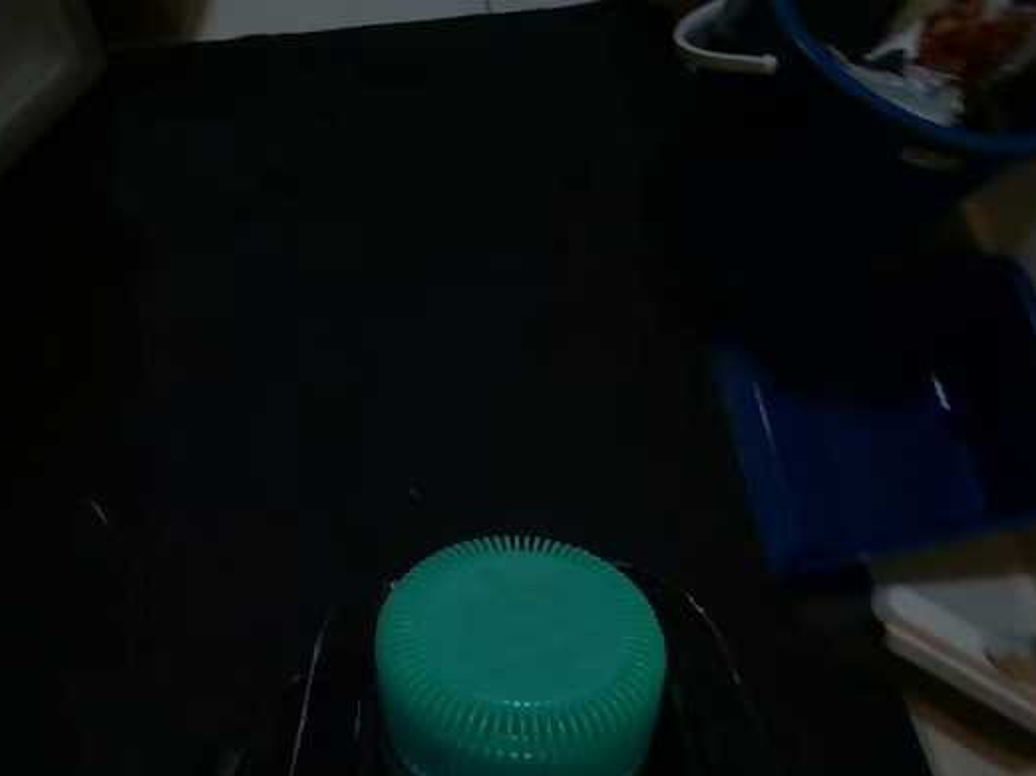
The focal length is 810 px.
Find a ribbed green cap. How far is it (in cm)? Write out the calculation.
Location: (519, 651)
Endpoints: (379, 660), (659, 698)
Size in pixels = sqrt((659 - 379)**2 + (698 - 660)**2) = 283 px
True size ~ 2.4 cm
Depth = focal length * true size / size in pixels = 810 * 2.4 / 283 = 6.9 cm
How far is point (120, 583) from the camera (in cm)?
65.7
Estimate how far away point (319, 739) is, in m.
0.070
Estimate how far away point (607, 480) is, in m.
0.732
